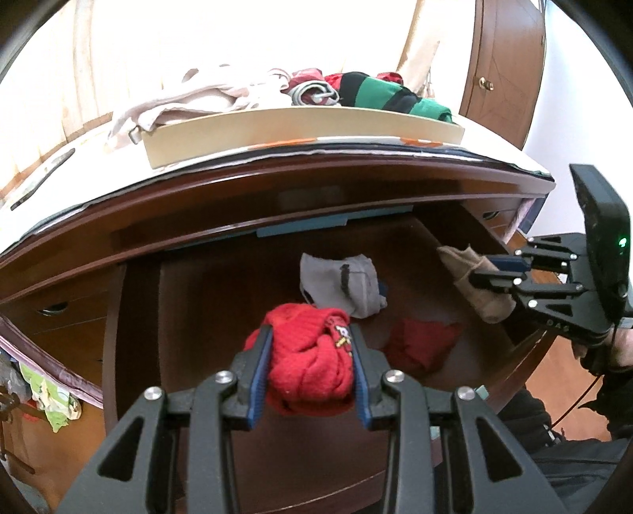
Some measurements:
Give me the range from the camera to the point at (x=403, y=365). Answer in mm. Its depth is about 196 millimetres.
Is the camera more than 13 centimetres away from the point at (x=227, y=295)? yep
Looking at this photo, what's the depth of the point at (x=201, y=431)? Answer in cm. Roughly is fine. About 5 centimetres from the camera.
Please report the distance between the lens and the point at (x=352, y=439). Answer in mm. I'd say 162 millimetres.
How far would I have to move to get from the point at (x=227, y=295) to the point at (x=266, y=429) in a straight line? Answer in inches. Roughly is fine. approx 6 inches
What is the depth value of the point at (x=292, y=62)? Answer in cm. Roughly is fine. About 48 centimetres.
